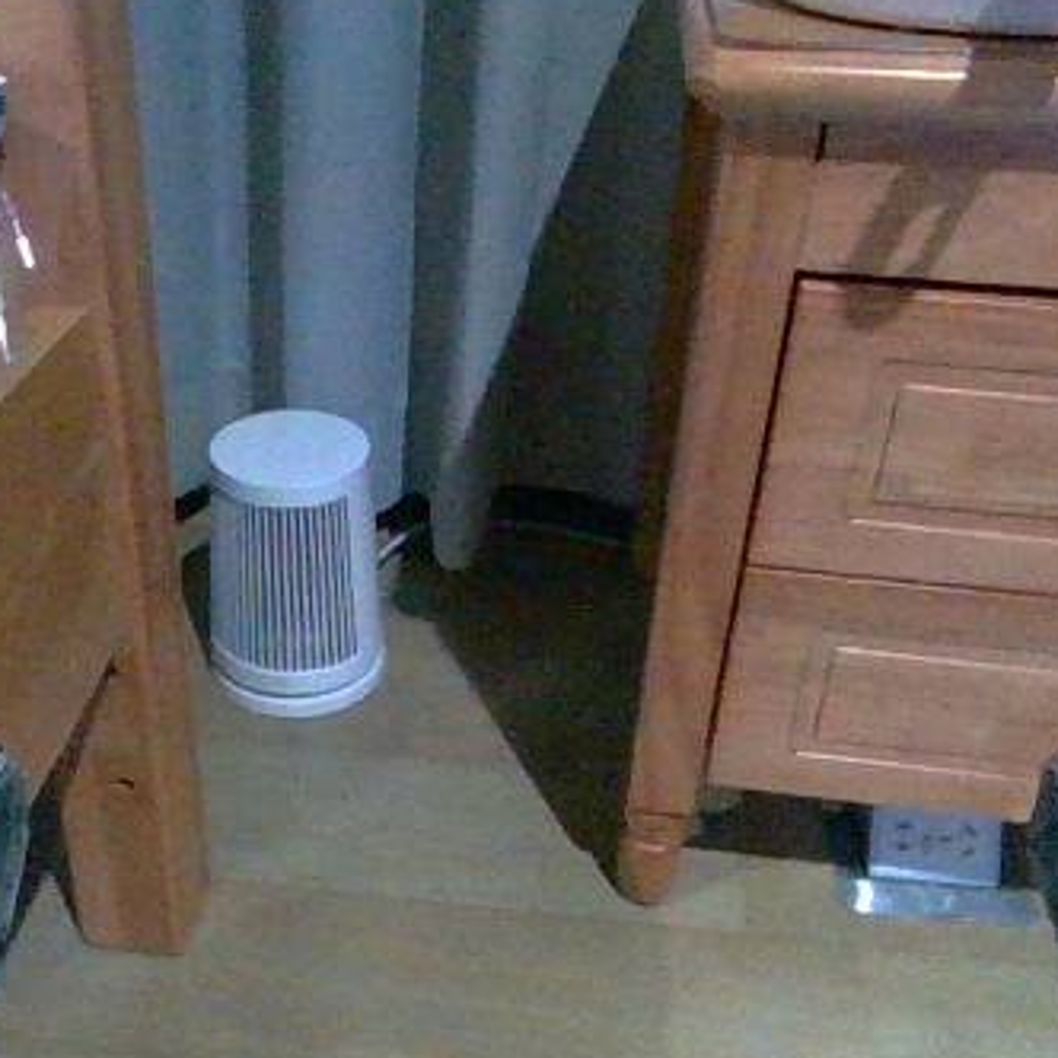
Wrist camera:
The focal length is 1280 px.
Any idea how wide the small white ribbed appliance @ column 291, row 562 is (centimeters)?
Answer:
11.5 centimeters
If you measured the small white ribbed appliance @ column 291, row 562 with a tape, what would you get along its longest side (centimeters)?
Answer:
22.3 centimeters
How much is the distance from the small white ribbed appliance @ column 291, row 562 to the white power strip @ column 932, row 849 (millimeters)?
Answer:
445 millimeters
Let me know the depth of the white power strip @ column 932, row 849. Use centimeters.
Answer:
76.1 centimeters
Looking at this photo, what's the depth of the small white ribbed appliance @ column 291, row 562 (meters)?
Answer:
0.874 meters
